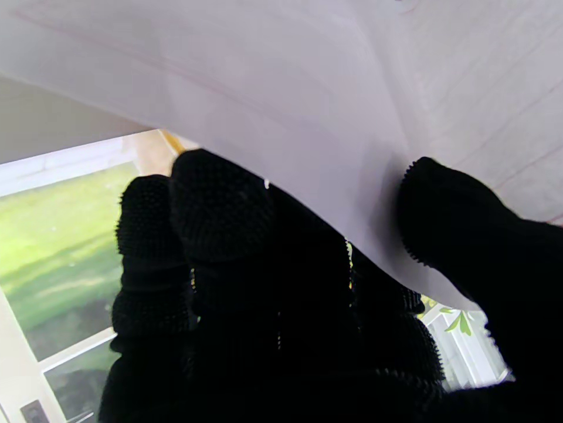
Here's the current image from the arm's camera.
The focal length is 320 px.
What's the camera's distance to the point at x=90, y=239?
Close to 37.5cm.

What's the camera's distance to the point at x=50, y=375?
Close to 34.3cm.

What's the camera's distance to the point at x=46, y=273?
Close to 35.5cm.

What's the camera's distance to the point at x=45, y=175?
Close to 37.1cm.

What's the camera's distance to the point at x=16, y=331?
Close to 33.7cm.

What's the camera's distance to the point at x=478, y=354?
Close to 56.5cm.

